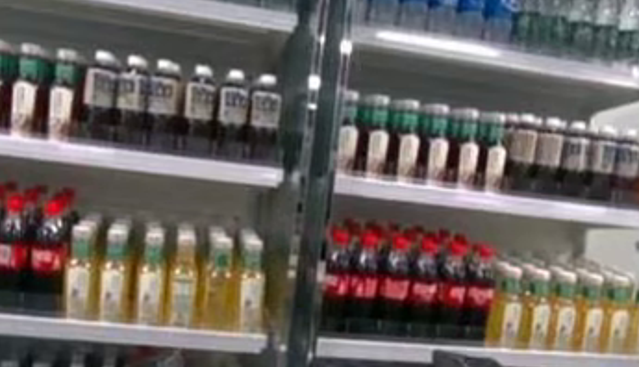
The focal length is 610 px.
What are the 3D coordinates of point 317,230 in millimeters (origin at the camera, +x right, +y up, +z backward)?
(-6, -96, -1232)

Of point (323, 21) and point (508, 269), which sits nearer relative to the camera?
point (323, 21)

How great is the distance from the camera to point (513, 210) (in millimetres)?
1451

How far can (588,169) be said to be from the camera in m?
1.538

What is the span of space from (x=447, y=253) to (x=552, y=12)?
2.131 feet

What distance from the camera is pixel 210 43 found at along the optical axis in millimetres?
1529

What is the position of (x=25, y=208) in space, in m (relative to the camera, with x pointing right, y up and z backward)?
(-0.610, -0.051, -1.218)

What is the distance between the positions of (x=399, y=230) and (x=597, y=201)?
49.0cm

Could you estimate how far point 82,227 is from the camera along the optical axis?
4.030 feet

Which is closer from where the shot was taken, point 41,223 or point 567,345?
point 41,223

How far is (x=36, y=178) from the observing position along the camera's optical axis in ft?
4.783

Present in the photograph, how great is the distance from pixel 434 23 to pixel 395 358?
2.600ft

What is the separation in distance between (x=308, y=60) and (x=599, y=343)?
3.200 feet

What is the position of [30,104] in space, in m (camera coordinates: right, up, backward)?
(-0.592, 0.161, -1.216)

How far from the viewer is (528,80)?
65.66 inches

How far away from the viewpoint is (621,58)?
1627mm

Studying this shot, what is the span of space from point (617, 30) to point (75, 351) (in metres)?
1.566

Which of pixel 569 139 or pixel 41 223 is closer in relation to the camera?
pixel 41 223

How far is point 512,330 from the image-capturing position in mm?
1445

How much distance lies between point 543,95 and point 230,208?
95.9 centimetres

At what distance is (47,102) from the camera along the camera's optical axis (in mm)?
1239
